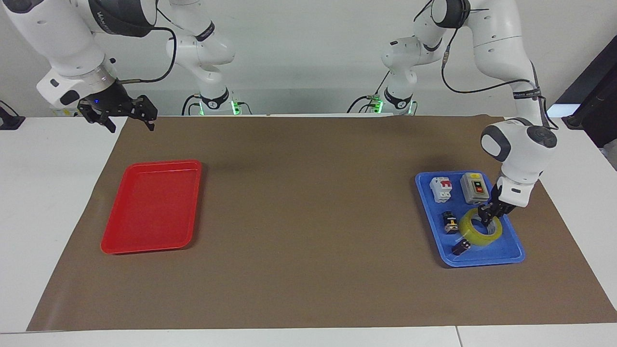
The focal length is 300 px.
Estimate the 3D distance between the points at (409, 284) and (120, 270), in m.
0.836
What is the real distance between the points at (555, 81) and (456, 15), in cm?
168.3
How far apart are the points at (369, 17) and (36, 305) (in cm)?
174.6
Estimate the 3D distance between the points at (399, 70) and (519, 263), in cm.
77.9
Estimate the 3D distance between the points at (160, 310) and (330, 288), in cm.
46.4
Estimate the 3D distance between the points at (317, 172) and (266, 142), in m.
0.241
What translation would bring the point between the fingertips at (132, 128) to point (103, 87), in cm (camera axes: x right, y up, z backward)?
4.2, 5.3, 16.5
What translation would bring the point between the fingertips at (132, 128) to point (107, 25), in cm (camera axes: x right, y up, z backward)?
7.9, 15.2, 20.7
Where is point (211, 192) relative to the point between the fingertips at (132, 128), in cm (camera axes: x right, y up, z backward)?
10.0, -17.7, -28.8
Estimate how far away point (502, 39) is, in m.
0.733
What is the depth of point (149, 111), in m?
0.669
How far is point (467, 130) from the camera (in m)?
1.211
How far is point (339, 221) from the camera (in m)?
0.966
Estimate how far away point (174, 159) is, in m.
1.088
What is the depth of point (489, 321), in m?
0.801
